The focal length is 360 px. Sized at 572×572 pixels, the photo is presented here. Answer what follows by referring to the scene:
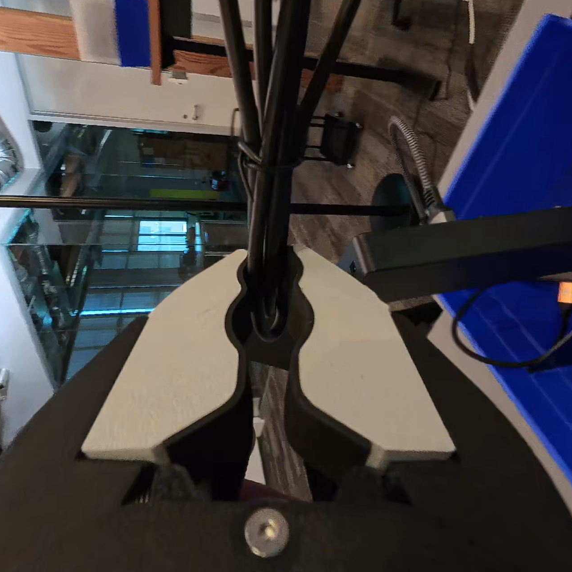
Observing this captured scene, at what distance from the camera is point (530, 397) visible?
27.7cm

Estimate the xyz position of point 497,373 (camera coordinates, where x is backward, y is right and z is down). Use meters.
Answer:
(-0.289, 0.163, 0.067)

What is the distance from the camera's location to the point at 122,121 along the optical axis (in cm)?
344.0

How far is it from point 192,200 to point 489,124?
1406mm

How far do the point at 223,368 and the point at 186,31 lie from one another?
1456 mm

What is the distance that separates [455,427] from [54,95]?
4.175 m

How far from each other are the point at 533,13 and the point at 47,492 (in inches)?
19.89

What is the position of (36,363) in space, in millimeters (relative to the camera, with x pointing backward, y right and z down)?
(-3403, -2430, 744)

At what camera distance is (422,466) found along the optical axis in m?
0.062

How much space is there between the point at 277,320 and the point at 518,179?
0.311 metres

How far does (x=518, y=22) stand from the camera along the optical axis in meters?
0.371

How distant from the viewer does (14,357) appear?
329.4cm

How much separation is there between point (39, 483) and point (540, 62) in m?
0.352

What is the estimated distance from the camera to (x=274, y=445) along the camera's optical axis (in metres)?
4.453

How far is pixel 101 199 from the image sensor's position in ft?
4.693

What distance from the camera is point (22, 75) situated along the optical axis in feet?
9.907

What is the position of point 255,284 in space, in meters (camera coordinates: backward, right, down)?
(-0.116, -0.010, -0.001)

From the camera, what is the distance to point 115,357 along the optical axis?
79 mm
